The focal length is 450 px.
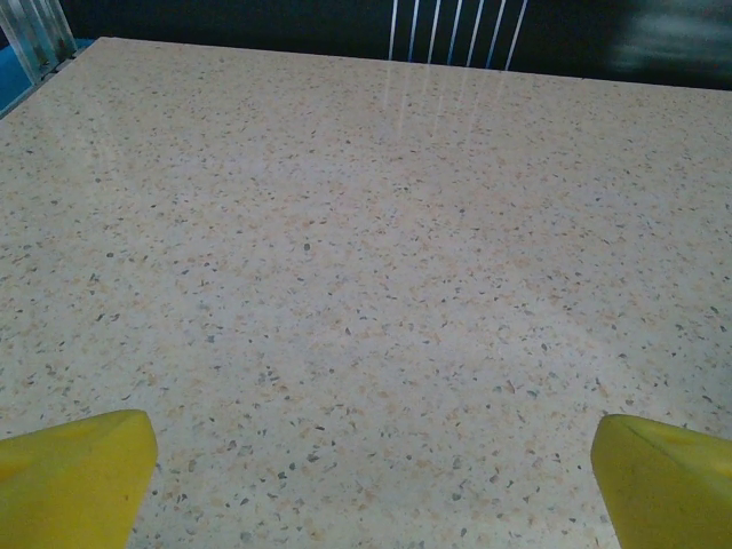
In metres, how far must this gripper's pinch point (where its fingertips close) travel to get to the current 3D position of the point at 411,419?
0.089

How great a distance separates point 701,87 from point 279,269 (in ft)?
1.479

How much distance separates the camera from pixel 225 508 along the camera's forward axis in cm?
15.1

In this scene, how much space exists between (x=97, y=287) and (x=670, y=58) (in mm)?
497

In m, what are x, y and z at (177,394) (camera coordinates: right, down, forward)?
(-0.076, 0.048, 0.178)

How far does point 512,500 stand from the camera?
6.24 inches

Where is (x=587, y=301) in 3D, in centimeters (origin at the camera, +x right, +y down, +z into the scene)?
(11.2, 1.4, 22.4)

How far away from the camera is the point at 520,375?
0.633 ft

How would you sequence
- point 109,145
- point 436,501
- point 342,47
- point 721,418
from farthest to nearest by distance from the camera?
point 342,47, point 109,145, point 721,418, point 436,501

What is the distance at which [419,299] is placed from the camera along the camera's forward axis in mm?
218

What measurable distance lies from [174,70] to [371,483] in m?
0.362

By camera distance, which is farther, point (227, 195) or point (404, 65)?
point (404, 65)

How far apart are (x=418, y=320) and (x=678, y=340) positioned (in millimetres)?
126

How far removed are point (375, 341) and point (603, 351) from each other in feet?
0.345

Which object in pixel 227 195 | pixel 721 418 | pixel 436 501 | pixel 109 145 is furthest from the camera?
pixel 109 145

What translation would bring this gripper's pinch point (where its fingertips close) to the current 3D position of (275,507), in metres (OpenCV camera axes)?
(-0.033, 0.046, 0.059)

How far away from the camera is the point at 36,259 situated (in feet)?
0.729

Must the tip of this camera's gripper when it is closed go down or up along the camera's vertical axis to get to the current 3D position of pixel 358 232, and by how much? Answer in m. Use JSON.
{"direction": "up", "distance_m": 0.057}

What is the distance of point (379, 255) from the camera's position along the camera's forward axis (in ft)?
0.778

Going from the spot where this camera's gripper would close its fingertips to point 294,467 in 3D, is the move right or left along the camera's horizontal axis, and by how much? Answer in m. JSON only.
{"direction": "left", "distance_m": 0.027}

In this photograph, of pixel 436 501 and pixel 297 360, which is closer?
pixel 436 501

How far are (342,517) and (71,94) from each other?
35.8 cm

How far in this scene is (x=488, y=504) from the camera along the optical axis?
157 millimetres

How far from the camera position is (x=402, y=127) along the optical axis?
327 millimetres

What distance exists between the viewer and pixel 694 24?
386mm

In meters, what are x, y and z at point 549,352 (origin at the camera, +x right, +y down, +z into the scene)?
(0.083, 0.036, 0.201)

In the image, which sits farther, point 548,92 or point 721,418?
point 548,92
